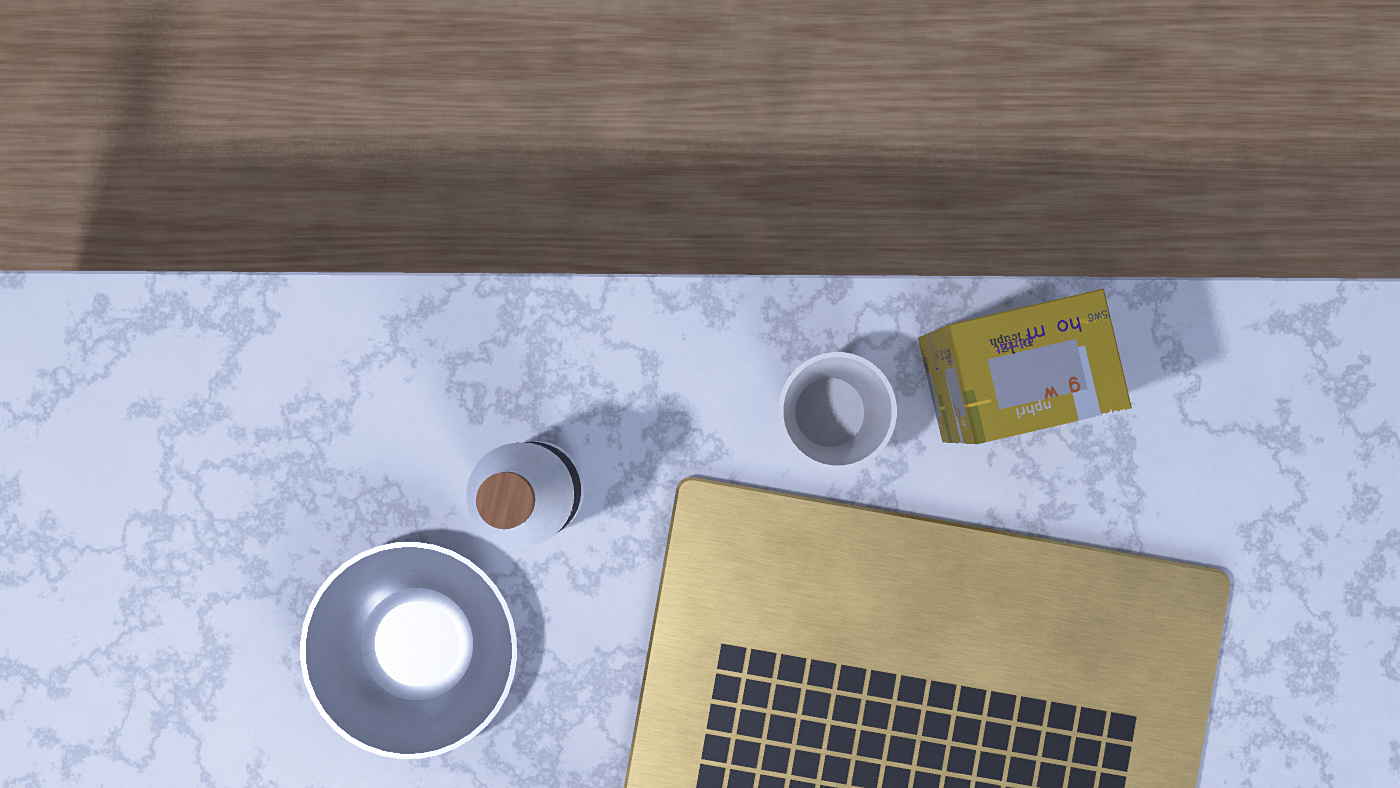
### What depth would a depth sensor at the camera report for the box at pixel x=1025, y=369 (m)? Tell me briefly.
The camera is 1.21 m from the box at pixel x=1025, y=369.

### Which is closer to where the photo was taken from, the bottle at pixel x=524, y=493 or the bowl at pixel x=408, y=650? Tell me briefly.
It looks like the bottle is nearer.

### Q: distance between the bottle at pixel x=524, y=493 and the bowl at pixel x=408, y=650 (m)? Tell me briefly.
Close to 0.27 m.

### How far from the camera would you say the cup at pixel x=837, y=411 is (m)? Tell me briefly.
The cup at pixel x=837, y=411 sits about 1.38 m away.

